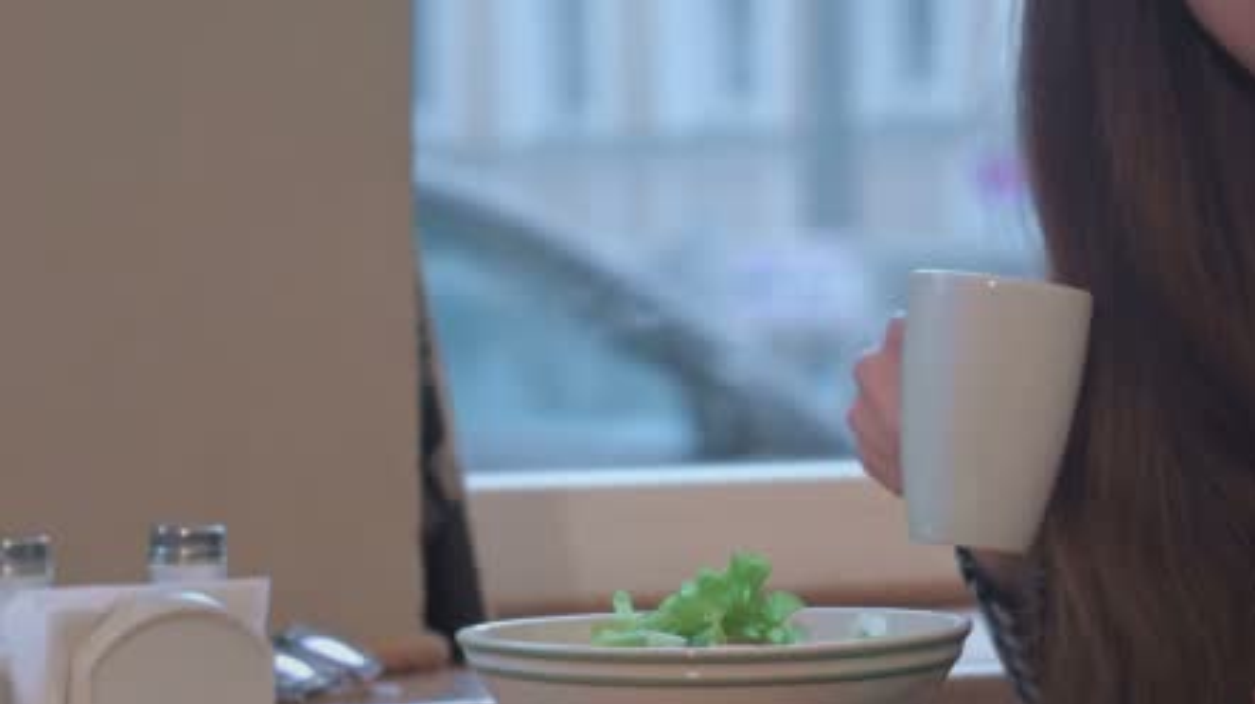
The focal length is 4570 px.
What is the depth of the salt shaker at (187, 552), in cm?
199.7
